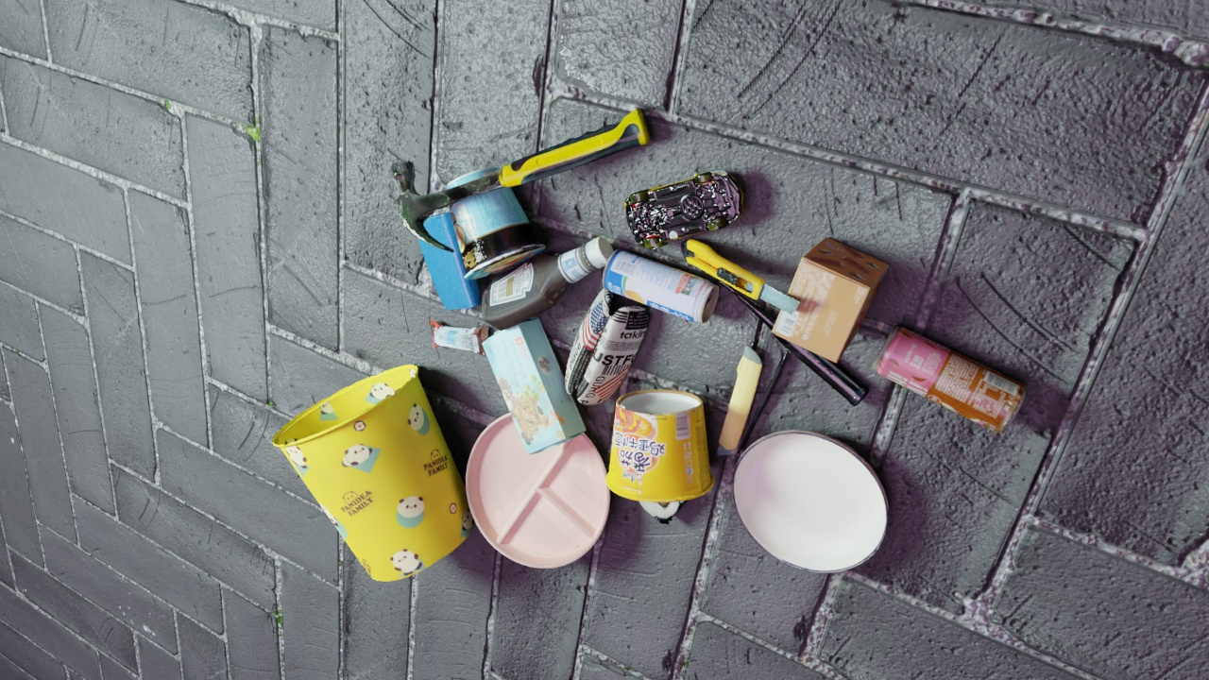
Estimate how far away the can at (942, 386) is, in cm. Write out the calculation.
Opposite edges: (885, 346), (1017, 412)
Physical span ≈ 15.7 cm
Span in the image = √((1017 − 885)² + (412 − 346)²) = 148 px
Focal length ≈ 870 px
Depth = focal length × physical span / span in the image = 870 × 15.7 / 148 = 92.3 cm
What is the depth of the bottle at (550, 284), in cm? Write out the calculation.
Opposite edges: (481, 316), (612, 246)
Physical span ≈ 19.2 cm
Span in the image = √((612 − 481)² + (316 − 246)²) = 149 px
Depth = focal length × physical span / span in the image = 870 × 19.2 / 149 = 112.1 cm
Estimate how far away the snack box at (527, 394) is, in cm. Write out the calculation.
Opposite edges: (509, 329), (558, 444)
Physical span ≈ 17.1 cm
Span in the image = √((558 − 509)² + (444 − 329)²) = 125 px
Depth = focal length × physical span / span in the image = 870 × 17.1 / 125 = 119.0 cm
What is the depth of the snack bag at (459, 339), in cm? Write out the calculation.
Opposite edges: (431, 328), (489, 335)
Physical span ≈ 8.5 cm
Span in the image = √((489 − 431)² + (335 − 328)²) = 58 px
Depth = focal length × physical span / span in the image = 870 × 8.5 / 58 = 127.5 cm
